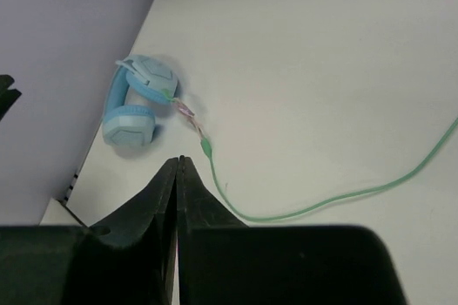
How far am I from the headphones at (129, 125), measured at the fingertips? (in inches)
17.3 inches
